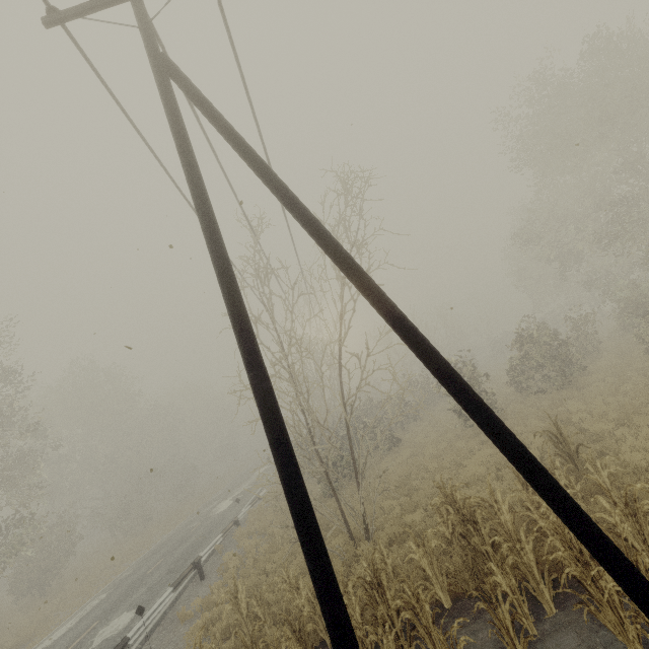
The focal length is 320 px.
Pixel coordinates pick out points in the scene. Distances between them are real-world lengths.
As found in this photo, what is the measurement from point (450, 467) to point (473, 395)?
11.8 meters

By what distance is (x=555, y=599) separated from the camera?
5.92m

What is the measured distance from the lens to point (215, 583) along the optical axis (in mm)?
11602

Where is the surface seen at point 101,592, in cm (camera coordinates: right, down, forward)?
(-1181, 1423, 1722)

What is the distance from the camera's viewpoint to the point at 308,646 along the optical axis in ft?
20.7

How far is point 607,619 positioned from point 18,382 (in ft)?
78.9

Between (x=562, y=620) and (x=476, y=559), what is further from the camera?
(x=476, y=559)

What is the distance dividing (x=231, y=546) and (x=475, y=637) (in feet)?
44.5

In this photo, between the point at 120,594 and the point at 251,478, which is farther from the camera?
the point at 251,478

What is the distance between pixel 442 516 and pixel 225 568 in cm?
966

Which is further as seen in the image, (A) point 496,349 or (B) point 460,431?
(A) point 496,349

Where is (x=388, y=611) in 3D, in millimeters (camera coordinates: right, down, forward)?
(1177, 5257, 5934)

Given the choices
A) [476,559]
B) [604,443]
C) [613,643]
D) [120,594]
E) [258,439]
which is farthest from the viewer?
[258,439]

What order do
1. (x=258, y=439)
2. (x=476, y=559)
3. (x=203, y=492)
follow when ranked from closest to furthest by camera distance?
(x=476, y=559) → (x=203, y=492) → (x=258, y=439)

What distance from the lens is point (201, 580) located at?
13328mm

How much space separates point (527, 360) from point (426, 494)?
10353 millimetres

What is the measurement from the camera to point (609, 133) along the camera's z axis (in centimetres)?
1728

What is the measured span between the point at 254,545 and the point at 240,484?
20.4 meters

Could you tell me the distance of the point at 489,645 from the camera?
5648 mm

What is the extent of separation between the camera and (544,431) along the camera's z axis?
8961 mm
